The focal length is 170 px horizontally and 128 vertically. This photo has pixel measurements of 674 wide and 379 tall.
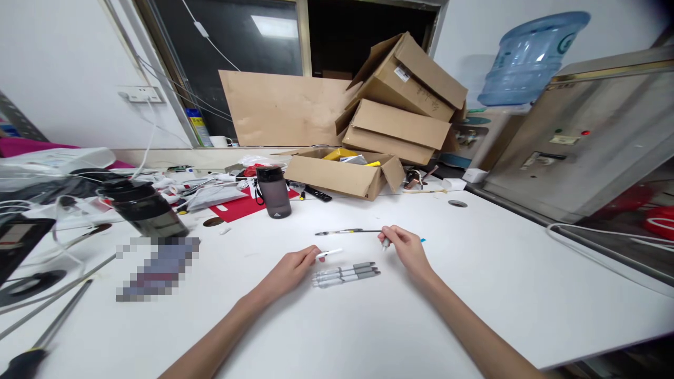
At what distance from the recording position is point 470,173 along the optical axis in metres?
0.839

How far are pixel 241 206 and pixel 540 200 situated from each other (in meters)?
1.100

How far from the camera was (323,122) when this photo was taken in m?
1.077

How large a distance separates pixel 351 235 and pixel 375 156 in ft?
1.810

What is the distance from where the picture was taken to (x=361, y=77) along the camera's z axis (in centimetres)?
84.8

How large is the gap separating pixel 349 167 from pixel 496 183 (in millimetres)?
667

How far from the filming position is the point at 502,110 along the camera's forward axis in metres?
0.778

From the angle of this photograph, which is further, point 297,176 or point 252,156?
point 252,156

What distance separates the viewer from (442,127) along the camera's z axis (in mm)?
775

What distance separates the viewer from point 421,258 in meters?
0.304

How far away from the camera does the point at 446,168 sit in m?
1.054

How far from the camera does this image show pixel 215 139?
3.447 ft

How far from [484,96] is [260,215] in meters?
1.335

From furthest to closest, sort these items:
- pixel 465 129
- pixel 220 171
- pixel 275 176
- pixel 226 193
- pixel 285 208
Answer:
pixel 465 129, pixel 220 171, pixel 226 193, pixel 285 208, pixel 275 176

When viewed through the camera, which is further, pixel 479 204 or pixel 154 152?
pixel 154 152

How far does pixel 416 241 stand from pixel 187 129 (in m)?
1.378

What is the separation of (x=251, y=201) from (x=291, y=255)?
0.434 metres

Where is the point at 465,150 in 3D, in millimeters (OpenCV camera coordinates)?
(721, -289, 979)

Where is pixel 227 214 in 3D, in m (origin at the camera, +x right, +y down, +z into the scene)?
(-0.410, 0.125, 0.578)

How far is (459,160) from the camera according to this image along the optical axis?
1.009 meters

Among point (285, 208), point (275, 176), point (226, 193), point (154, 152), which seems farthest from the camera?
point (154, 152)

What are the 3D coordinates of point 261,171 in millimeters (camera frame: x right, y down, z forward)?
(-230, -56, 457)

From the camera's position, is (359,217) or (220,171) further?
(220,171)
